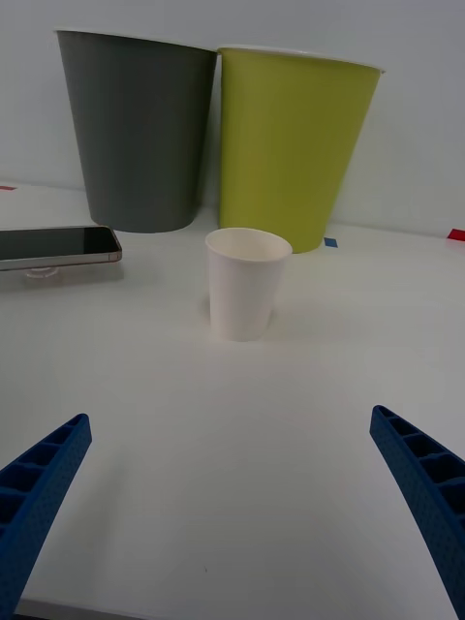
will need to grip the white paper cup at x=246, y=280, how wide is it
[A] 5.9 cm [B] 10.6 cm
=> [A] 5.9 cm
is the gray bin at x=140, y=137 over 8 cm wide
[A] No [B] Yes
=> [B] Yes
please estimate depth for the dark smartphone at x=53, y=247
[A] 62.2 cm [B] 37.2 cm
=> [B] 37.2 cm
What's the physical length of the white paper cup at x=246, y=280?
[A] 10.0 cm [B] 6.0 cm [C] 27.2 cm [D] 16.5 cm
=> [A] 10.0 cm
How far back from the lens is the gray bin at x=140, y=137?
[A] 106.7 cm [B] 70.0 cm [C] 46.0 cm [D] 30.2 cm
=> [C] 46.0 cm
